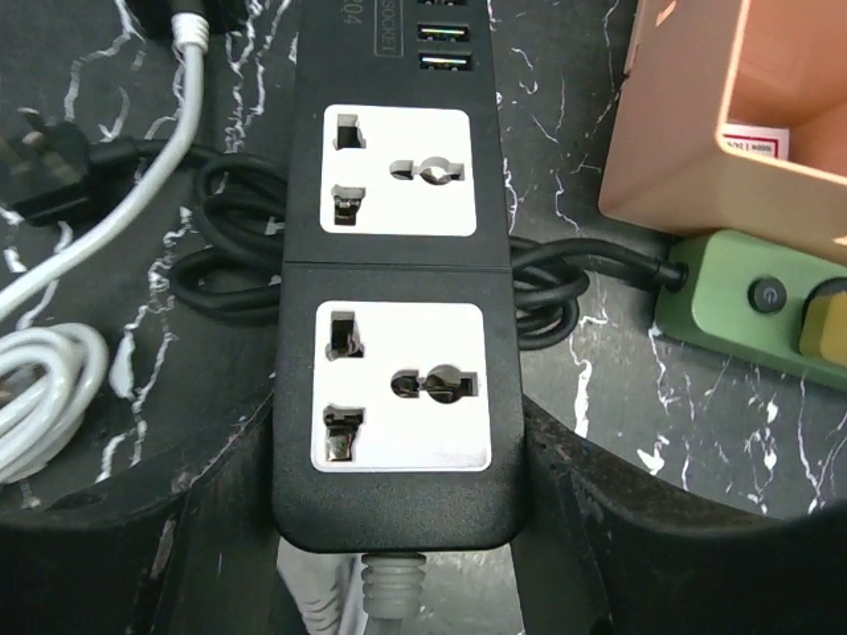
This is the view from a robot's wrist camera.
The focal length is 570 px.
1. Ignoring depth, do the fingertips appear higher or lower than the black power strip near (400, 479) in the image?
higher
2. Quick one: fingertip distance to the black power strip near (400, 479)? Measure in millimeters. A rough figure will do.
44
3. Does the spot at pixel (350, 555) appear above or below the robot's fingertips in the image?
below
